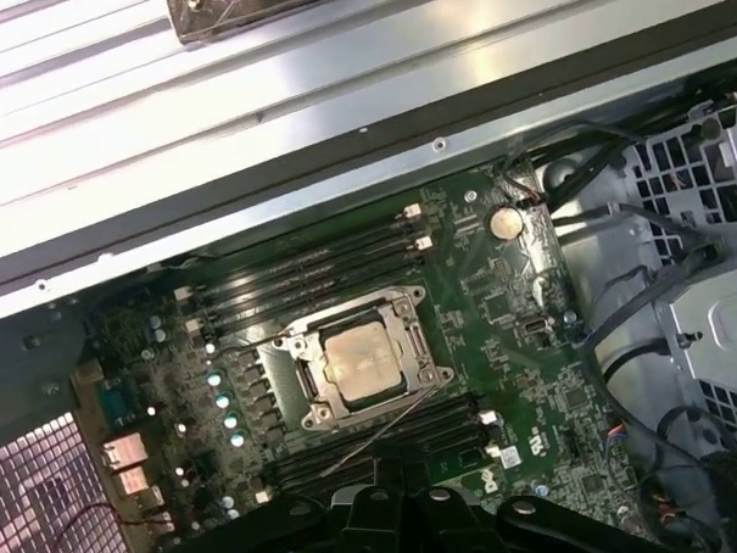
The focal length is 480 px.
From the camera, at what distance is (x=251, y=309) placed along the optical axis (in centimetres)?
31.0

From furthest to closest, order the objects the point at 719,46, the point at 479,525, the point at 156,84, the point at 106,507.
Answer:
1. the point at 156,84
2. the point at 106,507
3. the point at 719,46
4. the point at 479,525

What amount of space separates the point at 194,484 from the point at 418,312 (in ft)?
0.605

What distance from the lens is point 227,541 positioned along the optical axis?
0.315 feet

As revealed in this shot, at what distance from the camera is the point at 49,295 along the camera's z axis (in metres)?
0.160

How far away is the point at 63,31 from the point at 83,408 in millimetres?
253

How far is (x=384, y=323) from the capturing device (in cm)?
30.6

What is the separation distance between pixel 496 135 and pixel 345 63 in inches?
8.12

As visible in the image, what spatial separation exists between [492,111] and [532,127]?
1.5 cm

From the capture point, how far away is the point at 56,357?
0.243 m

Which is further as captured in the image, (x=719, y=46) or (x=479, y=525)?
(x=719, y=46)

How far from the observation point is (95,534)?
25.9 cm

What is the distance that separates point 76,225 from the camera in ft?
1.097

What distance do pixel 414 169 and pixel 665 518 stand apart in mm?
308

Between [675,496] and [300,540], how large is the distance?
0.324 m

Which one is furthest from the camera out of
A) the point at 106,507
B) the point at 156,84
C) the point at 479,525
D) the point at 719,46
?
the point at 156,84

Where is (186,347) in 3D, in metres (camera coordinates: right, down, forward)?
(-0.118, 0.046, 0.312)

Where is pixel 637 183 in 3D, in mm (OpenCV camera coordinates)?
(177, -61, 313)

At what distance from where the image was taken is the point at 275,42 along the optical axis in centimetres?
32.9

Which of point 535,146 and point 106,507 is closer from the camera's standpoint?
point 106,507

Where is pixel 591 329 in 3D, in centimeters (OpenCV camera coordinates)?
(15.1, 3.6, 32.4)

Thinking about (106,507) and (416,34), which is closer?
(106,507)

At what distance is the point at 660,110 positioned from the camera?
0.958ft
